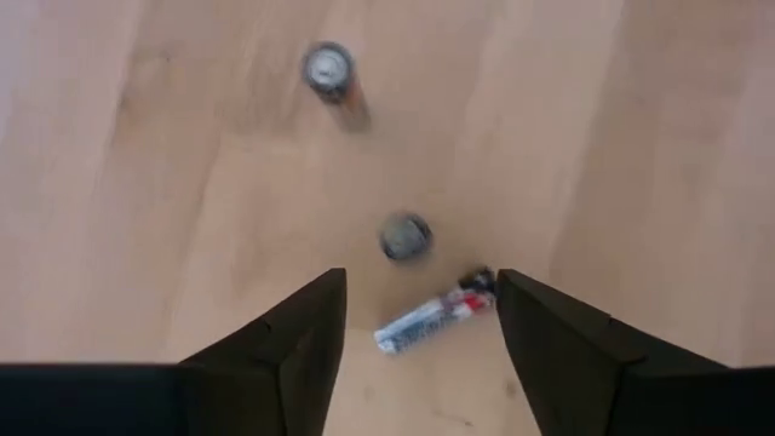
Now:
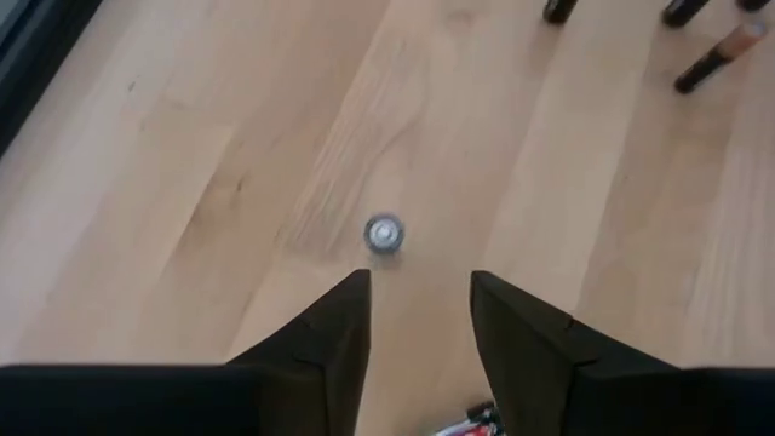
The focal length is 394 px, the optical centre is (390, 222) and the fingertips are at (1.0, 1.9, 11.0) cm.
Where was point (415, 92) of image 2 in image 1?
out of view
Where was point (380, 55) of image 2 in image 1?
out of view
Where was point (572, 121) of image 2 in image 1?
out of view
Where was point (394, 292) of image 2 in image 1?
[365, 161]
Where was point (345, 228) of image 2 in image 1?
[299, 92]
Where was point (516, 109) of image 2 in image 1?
out of view
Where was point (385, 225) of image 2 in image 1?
[328, 57]
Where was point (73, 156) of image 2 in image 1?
out of view
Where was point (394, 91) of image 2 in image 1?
out of view
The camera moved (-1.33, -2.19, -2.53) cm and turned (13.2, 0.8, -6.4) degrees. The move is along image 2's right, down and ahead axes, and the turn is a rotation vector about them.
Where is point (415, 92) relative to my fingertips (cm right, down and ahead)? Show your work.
In image 1: out of view, so can't triangulate
Depth ≈ 20.9 cm
Right of the camera = (x - centre x) * depth / focal length = (415 - 390) * 20.9 / 394 = 1.3 cm
Down from the camera = (y - centre y) * depth / focal length = (92 - 222) * 20.9 / 394 = -6.9 cm
From the fingertips = (right, down, depth) - fingertips = (1.3, -6.9, 20.9) - (1.0, 1.9, 11.0) = (0.3, -8.8, 9.9) cm
Would the fingertips close on that exact spot? no
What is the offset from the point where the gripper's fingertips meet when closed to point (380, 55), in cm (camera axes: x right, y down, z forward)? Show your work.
In image 1: out of view, so can't triangulate
Depth ≈ 21.5 cm
Right of the camera = (x - centre x) * depth / focal length = (380 - 390) * 21.5 / 394 = -0.5 cm
Down from the camera = (y - centre y) * depth / focal length = (55 - 222) * 21.5 / 394 = -9.1 cm
From the fingertips = (right, down, depth) - fingertips = (-0.5, -9.1, 21.5) - (1.0, 1.9, 11.0) = (-1.5, -11.0, 10.5) cm
Would the fingertips close on that exact spot? no
